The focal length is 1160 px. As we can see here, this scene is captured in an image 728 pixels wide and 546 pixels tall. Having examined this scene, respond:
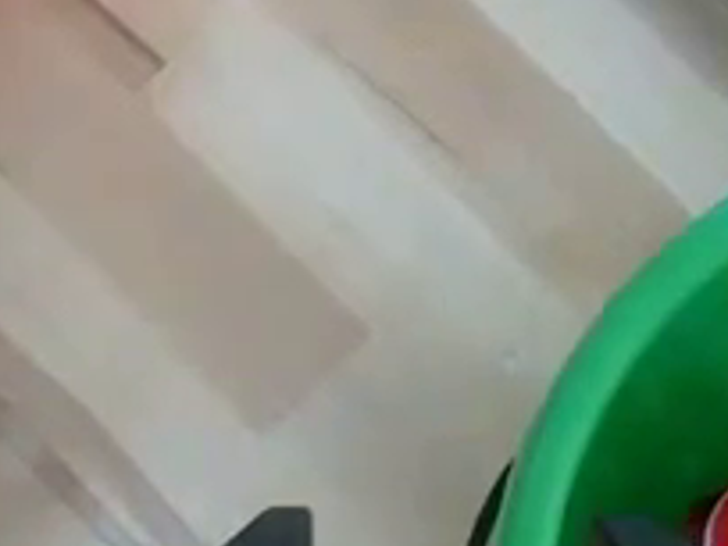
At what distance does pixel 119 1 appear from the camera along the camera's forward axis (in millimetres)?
346

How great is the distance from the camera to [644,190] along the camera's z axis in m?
0.331

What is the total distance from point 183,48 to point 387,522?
0.148 m

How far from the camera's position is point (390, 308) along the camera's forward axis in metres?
0.329

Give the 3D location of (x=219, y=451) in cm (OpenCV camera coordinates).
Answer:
(-4.1, 5.0, 32.5)

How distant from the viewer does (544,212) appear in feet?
1.088

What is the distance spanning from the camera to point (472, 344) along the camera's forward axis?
1.072ft

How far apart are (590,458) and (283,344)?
0.146m

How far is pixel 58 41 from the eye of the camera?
34.5 cm

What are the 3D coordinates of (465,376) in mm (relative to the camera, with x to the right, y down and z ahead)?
(28, 29, 326)

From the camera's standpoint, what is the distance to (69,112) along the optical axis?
1.120 ft

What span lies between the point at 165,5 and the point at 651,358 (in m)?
0.202

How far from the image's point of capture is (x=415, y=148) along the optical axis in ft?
1.102

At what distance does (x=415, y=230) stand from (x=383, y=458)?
0.065 metres

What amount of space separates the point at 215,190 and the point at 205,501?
0.088 metres

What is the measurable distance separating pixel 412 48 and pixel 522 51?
3.2cm

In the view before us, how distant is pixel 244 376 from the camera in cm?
32.8

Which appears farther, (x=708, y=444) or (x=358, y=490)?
(x=358, y=490)

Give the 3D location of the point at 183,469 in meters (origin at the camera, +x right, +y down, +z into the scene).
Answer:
(-0.051, 0.055, 0.325)

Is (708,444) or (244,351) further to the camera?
(244,351)
